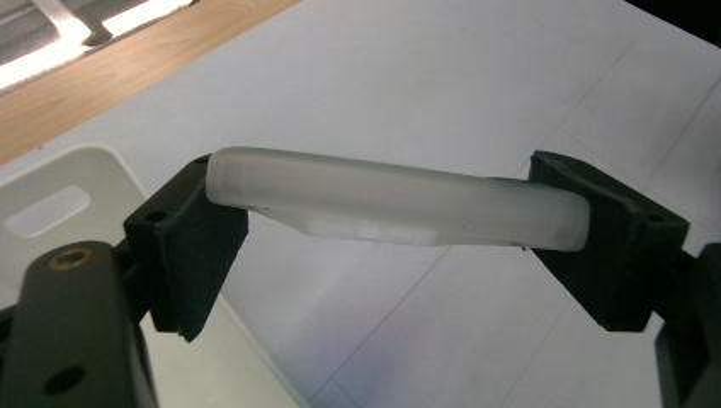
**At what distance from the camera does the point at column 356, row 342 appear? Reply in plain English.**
Relative to the camera, the point at column 356, row 342 sits at a depth of 25.1 cm.

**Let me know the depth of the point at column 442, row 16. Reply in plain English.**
The distance between the lens and the point at column 442, row 16 is 41.6 cm.

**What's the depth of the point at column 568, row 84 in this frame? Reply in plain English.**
The z-distance from the camera to the point at column 568, row 84 is 38.2 cm.

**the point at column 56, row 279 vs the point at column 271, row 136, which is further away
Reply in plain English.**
Checking the point at column 56, row 279 against the point at column 271, row 136, the farther from the camera turns out to be the point at column 271, row 136.

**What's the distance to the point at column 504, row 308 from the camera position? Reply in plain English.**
From where the picture was taken, the point at column 504, row 308 is about 26.9 cm away.

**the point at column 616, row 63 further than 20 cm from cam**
Yes.

